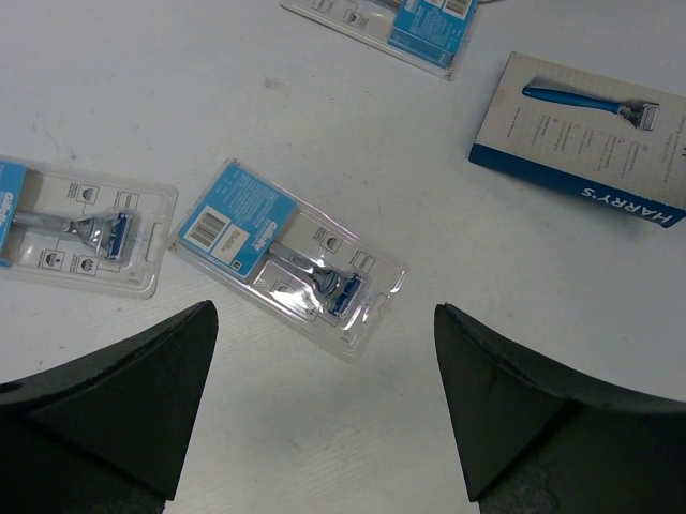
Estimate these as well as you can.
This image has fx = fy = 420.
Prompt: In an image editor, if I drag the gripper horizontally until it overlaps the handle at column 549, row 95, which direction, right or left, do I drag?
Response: right

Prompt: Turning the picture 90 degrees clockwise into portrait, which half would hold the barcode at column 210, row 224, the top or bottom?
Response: top

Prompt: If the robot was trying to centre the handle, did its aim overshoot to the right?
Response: no

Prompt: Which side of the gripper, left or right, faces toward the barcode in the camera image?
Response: left

